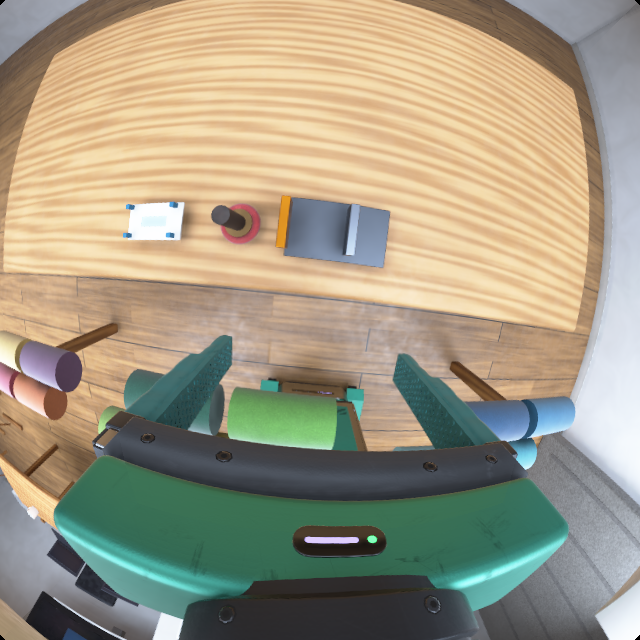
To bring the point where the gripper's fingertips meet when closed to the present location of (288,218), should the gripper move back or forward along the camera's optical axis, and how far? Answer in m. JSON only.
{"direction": "forward", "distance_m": 0.272}

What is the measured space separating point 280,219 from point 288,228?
3.4cm

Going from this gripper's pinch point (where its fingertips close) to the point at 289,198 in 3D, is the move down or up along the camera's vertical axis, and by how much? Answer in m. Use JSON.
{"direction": "up", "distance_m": 0.256}

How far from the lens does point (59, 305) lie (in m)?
1.315

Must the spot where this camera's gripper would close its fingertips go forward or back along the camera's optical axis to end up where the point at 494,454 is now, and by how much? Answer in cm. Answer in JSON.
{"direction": "back", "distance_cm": 13.6}

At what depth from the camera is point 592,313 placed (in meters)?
1.462

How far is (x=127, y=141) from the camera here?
506 mm

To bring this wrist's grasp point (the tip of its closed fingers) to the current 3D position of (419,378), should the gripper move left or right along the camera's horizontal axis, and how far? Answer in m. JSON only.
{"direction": "right", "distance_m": 0.067}

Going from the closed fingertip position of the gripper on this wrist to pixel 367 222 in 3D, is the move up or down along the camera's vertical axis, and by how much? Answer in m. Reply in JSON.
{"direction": "up", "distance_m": 0.241}

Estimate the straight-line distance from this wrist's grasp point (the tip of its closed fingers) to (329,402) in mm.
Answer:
373

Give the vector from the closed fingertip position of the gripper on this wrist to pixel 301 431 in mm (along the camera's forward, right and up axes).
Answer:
(301, -33, -191)

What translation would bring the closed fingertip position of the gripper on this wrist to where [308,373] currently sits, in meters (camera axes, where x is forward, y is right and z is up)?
(1.260, -0.059, -0.263)

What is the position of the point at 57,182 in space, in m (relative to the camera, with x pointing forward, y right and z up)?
(0.506, -0.869, 0.455)

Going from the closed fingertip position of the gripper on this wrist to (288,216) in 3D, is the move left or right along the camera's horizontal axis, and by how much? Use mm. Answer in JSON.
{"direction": "left", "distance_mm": 54}

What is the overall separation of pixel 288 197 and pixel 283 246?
0.308ft

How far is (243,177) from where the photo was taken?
21.91 inches

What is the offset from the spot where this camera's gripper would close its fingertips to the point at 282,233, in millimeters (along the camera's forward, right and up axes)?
(274, -65, 191)

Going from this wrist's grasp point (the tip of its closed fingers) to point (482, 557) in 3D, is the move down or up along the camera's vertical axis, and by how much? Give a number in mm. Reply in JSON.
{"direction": "down", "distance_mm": 19}

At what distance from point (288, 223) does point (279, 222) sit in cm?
2.2

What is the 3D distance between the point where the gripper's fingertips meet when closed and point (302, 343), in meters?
1.227
